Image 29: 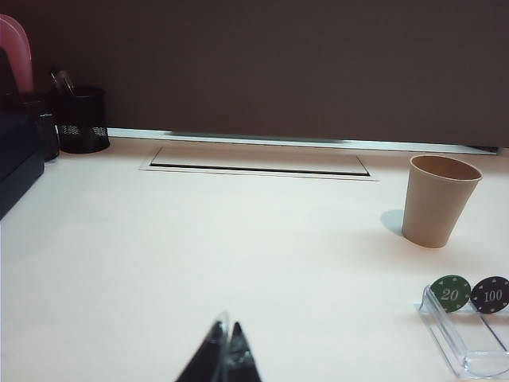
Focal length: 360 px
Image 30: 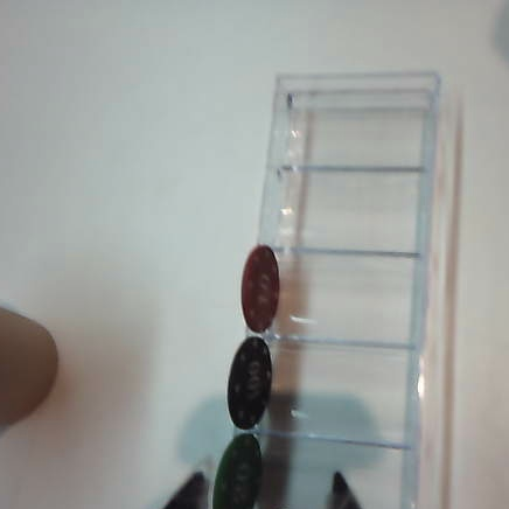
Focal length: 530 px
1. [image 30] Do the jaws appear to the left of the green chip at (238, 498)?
Nope
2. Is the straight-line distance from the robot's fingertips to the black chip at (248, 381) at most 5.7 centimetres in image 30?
Nope
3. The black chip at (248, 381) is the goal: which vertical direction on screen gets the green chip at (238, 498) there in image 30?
up
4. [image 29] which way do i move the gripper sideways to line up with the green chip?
right
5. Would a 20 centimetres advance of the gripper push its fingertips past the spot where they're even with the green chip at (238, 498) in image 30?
Yep
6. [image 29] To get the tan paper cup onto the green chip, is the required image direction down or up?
down
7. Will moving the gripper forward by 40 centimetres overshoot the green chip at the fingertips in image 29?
Yep
